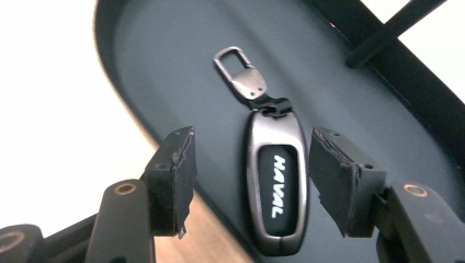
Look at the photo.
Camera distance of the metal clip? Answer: approx. 16.8 centimetres
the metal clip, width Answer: approx. 2.1 centimetres
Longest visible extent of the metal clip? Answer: approx. 4.4 centimetres
